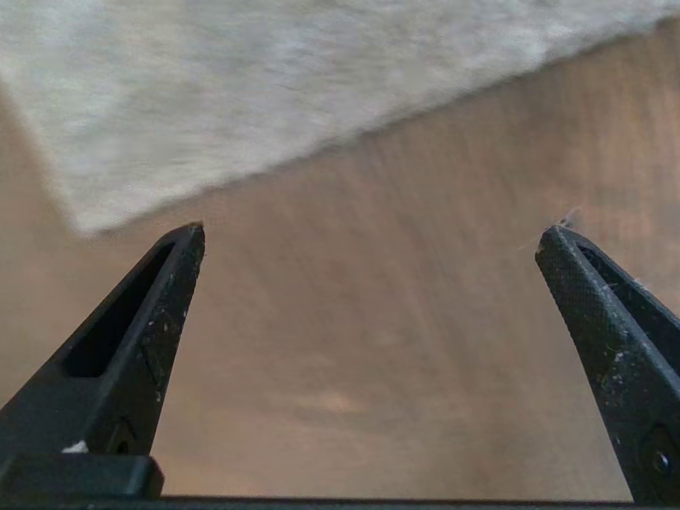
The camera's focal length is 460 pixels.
### Depth reading at the spot at (53, 377)? No need to be exact.
Approx. 72 mm

### Looking at this photo, what's the depth of the spot at (652, 402)? No need to be exact.
Approx. 75 mm

### Is the camera more than 100 mm away from the spot at (661, 372)?
No

### From the camera's point of view, is the spot at (105, 438) more than 30 mm away?
Yes

### how far is the spot at (652, 402) from the spot at (603, 388) in real life
No need to be exact.
Approx. 15 mm

### Next, the distance between the spot at (105, 438) and the spot at (661, 372). No need to be exact.
Approx. 88 mm

